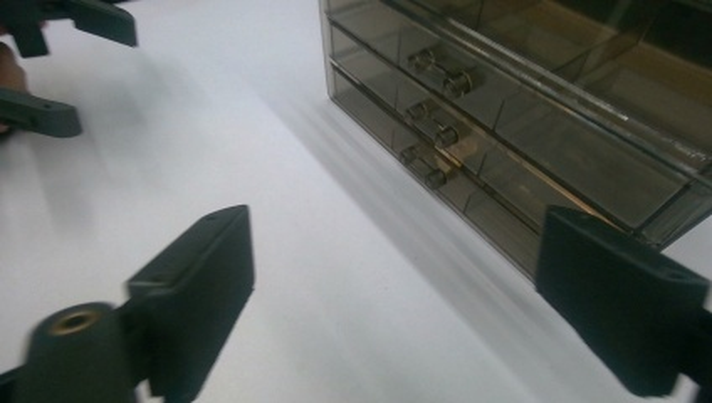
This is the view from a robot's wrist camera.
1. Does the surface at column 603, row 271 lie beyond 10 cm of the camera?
no
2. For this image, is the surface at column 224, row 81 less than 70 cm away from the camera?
yes
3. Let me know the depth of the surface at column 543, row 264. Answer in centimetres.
9 cm
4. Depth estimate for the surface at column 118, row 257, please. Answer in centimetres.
22 cm
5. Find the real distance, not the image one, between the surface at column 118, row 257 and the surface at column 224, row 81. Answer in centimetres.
18 cm
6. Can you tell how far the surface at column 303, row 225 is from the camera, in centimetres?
23 cm
